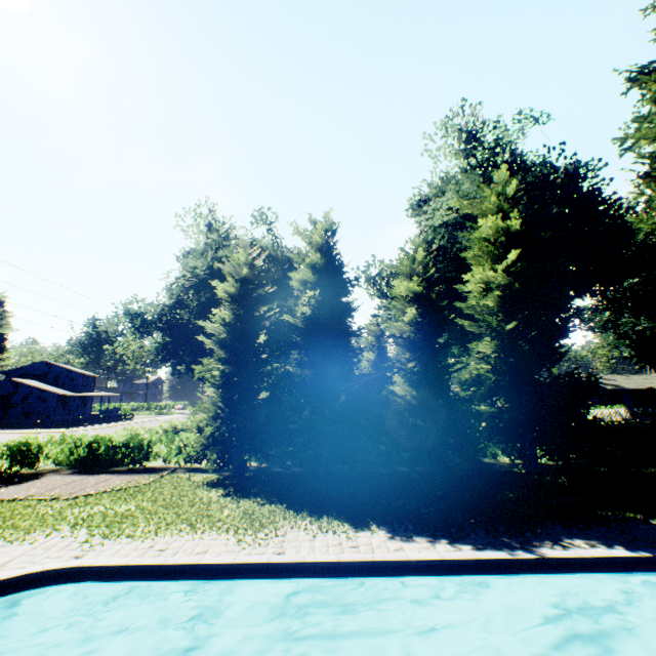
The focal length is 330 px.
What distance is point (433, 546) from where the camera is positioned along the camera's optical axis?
8.54 m

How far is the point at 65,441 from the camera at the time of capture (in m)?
18.2

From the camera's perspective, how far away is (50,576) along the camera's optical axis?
24.9 ft

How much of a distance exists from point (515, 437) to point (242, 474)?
1265 centimetres

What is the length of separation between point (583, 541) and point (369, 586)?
5.94 meters

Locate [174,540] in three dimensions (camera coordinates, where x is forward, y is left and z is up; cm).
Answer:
(905, 423, -587)

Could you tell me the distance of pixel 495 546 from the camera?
850 cm

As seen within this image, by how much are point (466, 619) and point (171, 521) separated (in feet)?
28.6

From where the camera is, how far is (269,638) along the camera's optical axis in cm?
753

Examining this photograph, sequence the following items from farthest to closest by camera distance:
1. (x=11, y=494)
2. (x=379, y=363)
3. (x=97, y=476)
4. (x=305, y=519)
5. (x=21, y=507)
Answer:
1. (x=379, y=363)
2. (x=97, y=476)
3. (x=11, y=494)
4. (x=21, y=507)
5. (x=305, y=519)

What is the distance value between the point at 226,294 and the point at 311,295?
503 cm

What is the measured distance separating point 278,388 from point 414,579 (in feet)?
34.9

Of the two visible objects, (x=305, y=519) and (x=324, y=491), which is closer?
(x=305, y=519)

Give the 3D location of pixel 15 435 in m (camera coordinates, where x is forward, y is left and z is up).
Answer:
(35.31, 33.60, -11.53)

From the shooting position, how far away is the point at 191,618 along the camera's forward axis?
7.59 metres

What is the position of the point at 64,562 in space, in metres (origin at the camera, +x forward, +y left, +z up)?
(7.84, 6.31, -5.60)

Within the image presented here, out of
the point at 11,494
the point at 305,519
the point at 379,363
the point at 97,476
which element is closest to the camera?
the point at 305,519

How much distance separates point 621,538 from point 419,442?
29.5ft

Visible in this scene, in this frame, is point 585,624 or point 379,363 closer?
point 585,624

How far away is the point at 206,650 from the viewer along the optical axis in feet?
24.5

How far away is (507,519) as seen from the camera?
10133 millimetres

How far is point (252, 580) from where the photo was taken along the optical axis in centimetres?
776

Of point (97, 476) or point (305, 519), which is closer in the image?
point (305, 519)
